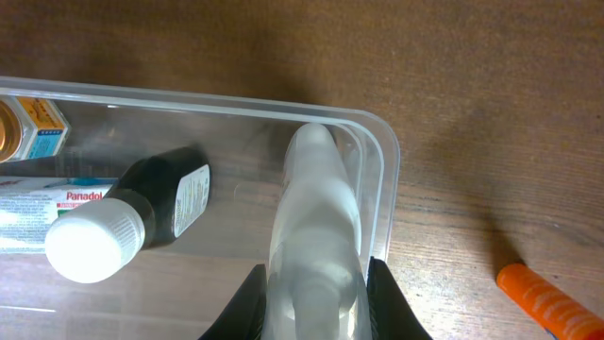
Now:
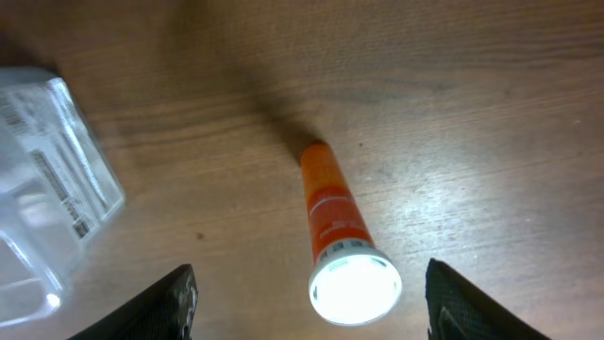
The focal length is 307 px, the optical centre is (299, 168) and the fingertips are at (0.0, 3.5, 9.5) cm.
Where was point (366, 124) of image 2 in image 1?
[568, 261]
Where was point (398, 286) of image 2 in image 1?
out of view
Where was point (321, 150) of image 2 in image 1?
[527, 271]
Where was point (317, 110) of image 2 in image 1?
[533, 235]
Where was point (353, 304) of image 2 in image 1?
out of view
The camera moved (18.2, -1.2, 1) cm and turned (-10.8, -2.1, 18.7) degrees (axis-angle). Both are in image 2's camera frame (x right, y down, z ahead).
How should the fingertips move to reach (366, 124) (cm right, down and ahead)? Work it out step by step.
In image 1: (568, 261)
Lens distortion: small
With the camera's turn undone = (568, 261) rotated by (10.8, 2.1, -18.7) degrees = (592, 110)
Shift in x = 592 - 366 = 226 px
Pixels from centre = 592 - 299 = 293 px
Depth = (focal length · move right - pixels from centre · move ahead) / shift = (307 · 18.2 - 293 · 1) / 226 = (5587.4 - 293) / 226 = 5294.4 / 226 = 23.4 cm
Right of the camera = (x - centre x) · depth / focal length = (366 - 299) · 23.4 / 307 = 5.1 cm
Down from the camera = (y - centre y) · depth / focal length = (124 - 168) · 23.4 / 307 = -3.4 cm
From the fingertips = (right, down, depth) - fingertips = (5.1, -3.4, 23.4) - (0.0, 3.5, 9.5) = (5.1, -6.9, 13.9) cm
Would closing now pinch that exact spot? no
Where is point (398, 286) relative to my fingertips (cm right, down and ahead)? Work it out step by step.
In image 1: out of view, so can't triangulate
Depth by eye ≈ 11.1 cm
Right of the camera = (x - centre x) · depth / focal length = (398 - 299) · 11.1 / 307 = 3.6 cm
Down from the camera = (y - centre y) · depth / focal length = (286 - 168) · 11.1 / 307 = 4.3 cm
From the fingertips = (right, down, depth) - fingertips = (3.6, 4.3, 11.1) - (0.0, 3.5, 9.5) = (3.6, 0.8, 1.6) cm
Would closing now pinch that exact spot? maybe
